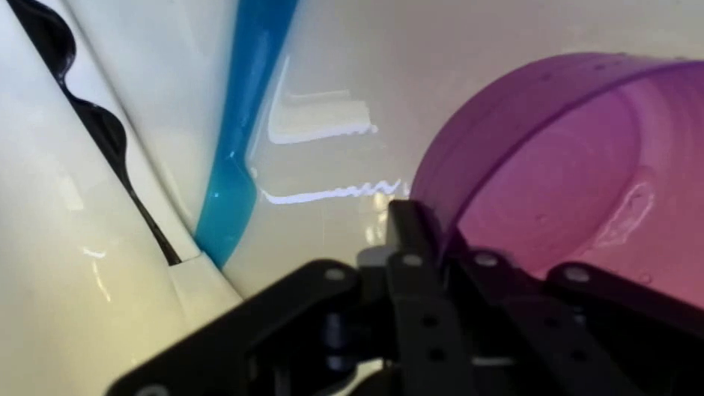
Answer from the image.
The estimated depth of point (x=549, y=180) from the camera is 7.8 inches.
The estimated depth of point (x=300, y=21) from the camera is 8.5 inches.
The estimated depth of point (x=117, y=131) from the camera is 8.9 inches.
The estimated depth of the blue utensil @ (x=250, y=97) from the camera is 9.0 inches.
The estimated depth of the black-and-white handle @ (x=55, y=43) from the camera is 8.1 inches.
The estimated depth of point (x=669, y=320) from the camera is 4.3 inches.
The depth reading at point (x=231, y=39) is 8.5 inches.
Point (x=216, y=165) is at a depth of 9.5 inches.
